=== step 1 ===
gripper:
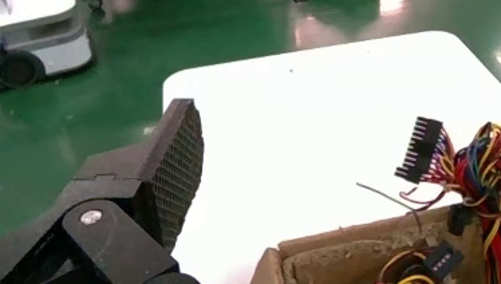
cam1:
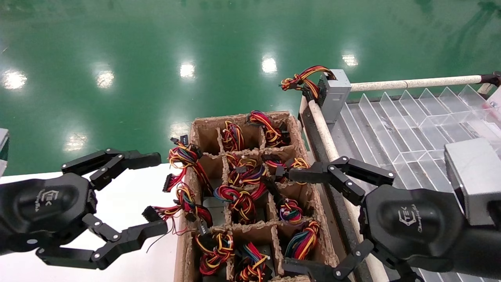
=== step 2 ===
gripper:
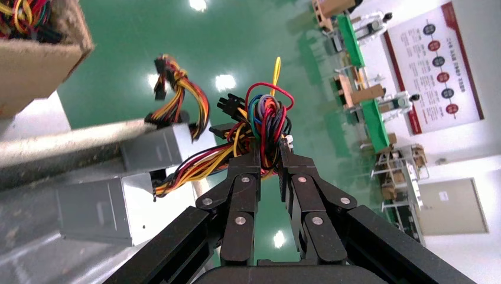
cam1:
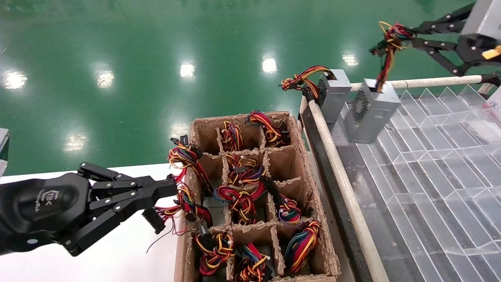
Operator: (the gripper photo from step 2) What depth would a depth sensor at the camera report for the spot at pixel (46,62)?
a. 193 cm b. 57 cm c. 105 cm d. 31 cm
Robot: d. 31 cm
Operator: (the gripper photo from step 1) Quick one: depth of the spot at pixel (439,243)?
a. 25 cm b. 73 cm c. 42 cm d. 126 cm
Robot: c. 42 cm
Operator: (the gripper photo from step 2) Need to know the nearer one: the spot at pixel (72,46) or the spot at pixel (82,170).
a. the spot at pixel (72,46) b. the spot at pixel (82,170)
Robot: a. the spot at pixel (72,46)
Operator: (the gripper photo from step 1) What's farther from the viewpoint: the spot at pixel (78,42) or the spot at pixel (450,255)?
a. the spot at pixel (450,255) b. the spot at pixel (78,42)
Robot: b. the spot at pixel (78,42)
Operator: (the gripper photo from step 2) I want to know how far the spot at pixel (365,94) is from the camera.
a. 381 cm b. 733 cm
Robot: a. 381 cm
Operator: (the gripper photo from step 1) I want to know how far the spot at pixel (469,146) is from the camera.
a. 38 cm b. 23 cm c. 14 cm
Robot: a. 38 cm
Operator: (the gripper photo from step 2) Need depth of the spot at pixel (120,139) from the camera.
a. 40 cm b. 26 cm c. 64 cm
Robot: a. 40 cm
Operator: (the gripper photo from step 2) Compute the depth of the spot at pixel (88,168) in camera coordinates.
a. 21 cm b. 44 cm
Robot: b. 44 cm
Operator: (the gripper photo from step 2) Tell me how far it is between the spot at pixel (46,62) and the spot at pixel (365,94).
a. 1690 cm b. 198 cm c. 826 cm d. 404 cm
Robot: d. 404 cm
